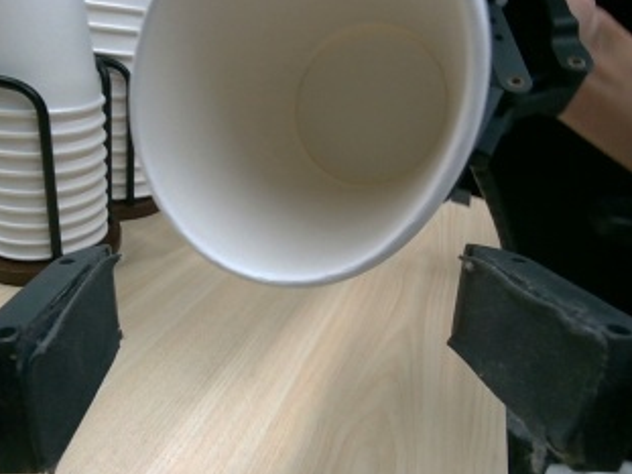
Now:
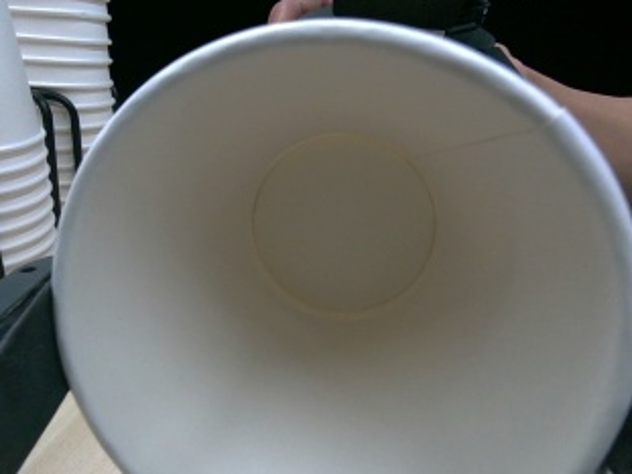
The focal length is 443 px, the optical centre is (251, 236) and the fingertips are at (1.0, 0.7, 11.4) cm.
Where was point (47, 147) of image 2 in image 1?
[105, 114]
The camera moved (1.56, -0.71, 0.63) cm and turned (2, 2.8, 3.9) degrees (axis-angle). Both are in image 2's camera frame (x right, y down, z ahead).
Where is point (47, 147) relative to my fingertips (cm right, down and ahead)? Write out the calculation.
Match in image 1: (105, 114)
Lens distortion: small
With the camera's turn undone = (105, 114) rotated by (-2, -2.8, -3.9) degrees = (74, 139)
Disparity in x = 74 - 47 = 27 px
Pixels from centre = 74 - 251 = -177 px
Depth = (focal length * move right - pixels from centre * move ahead) / disparity = (443 * 1.56 - (-177) * 0.63) / 27 = (691.08 - (-111.51)) / 27 = 802.59 / 27 = 29.7 cm
Right of the camera = (x - centre x) * depth / focal length = (47 - 251) * 29.7 / 443 = -13.7 cm
Down from the camera = (y - centre y) * depth / focal length = (147 - 236) * 29.7 / 443 = -6.0 cm
From the fingertips = (right, down, depth) - fingertips = (-13.7, -6.0, 29.7) - (1.0, 0.7, 11.4) = (-14.7, -6.7, 18.3) cm
Would the fingertips close on that exact spot? no
